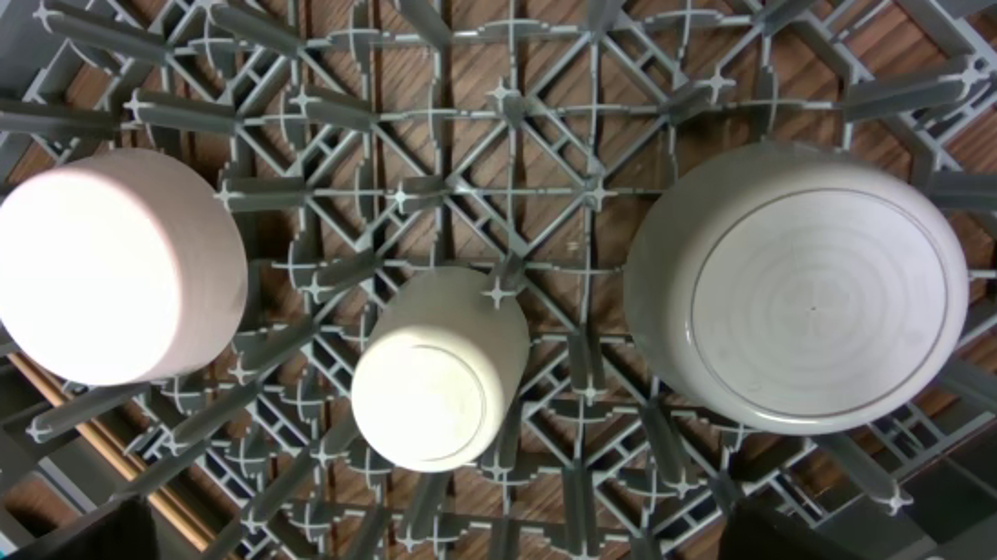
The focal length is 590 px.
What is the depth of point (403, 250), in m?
0.314
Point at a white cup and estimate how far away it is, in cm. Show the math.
Location: (115, 243)
Edge pixels: (85, 159), (148, 380)
Span in pixels = √((148 - 85)² + (380 - 159)²) = 230 px
True span ≈ 10.1 cm
Depth = focal length · true span / span in pixels = 590 · 10.1 / 230 = 25.9 cm
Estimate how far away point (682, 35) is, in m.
0.262
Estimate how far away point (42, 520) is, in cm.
41.7
